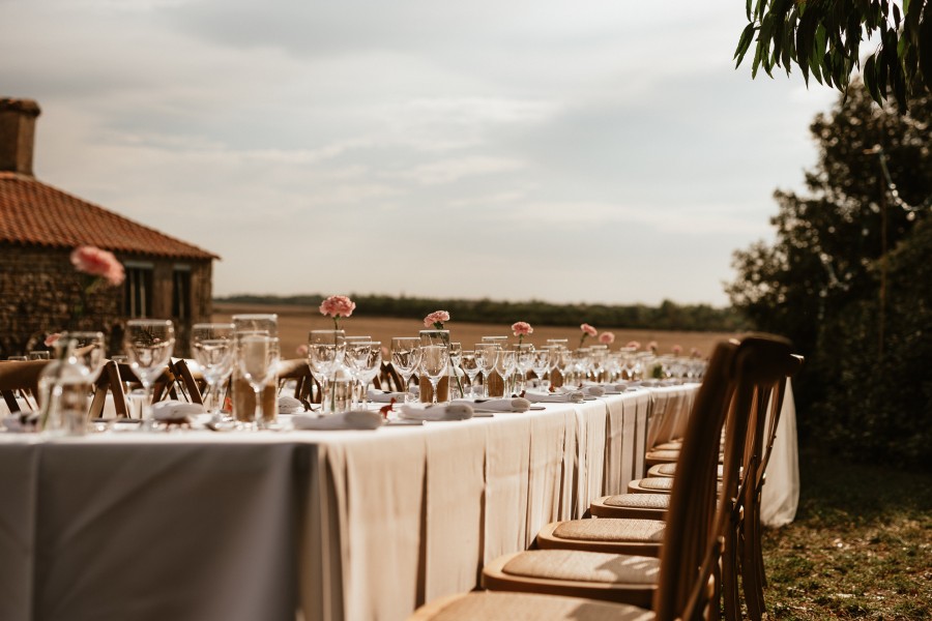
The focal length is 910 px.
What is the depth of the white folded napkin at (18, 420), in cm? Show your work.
Opposite edges: (2, 421), (38, 422)
Physical size ≈ 8.3 cm
Size in the image = √((38 - 2)² + (422 - 421)²) = 36 px
Distance = focal length × physical size / size in the image = 910 × 8.3 / 36 = 209.8 cm
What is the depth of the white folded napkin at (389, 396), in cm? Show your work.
Opposite edges: (367, 395), (406, 397)
Physical size ≈ 15.8 cm
Size in the image = √((406 - 367)² + (397 - 395)²) = 39 px
Distance = focal length × physical size / size in the image = 910 × 15.8 / 39 = 368.7 cm
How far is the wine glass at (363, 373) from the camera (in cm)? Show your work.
Opposite edges: (364, 338), (362, 406)
Physical size ≈ 20.9 cm
Size in the image = √((364 - 362)² + (406 - 338)²) = 68 px
Distance = focal length × physical size / size in the image = 910 × 20.9 / 68 = 279.7 cm
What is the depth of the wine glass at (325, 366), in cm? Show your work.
Opposite edges: (327, 329), (327, 411)
Physical size ≈ 24.6 cm
Size in the image = 411 - 329 = 82 px
Distance = focal length × physical size / size in the image = 910 × 24.6 / 82 = 273.0 cm
